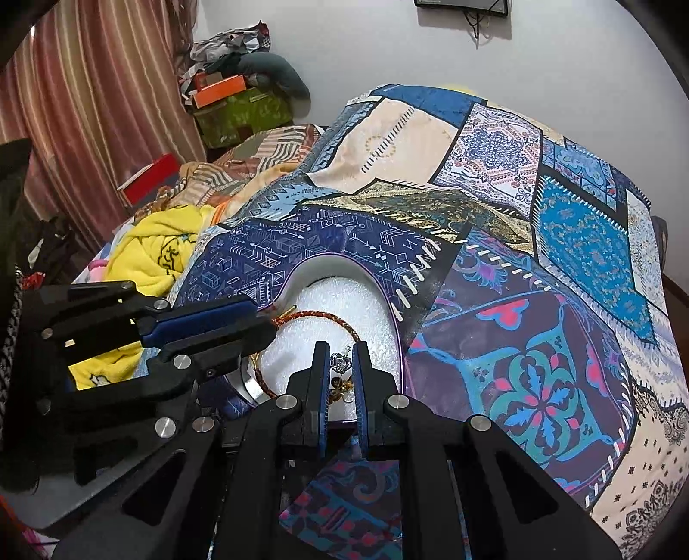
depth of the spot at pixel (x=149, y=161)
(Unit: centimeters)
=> 123.9 centimeters
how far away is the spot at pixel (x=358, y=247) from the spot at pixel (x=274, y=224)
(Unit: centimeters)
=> 8.9 centimeters
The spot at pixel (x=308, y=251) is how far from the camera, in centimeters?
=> 19.4 centimeters
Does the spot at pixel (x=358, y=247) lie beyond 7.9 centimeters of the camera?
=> yes
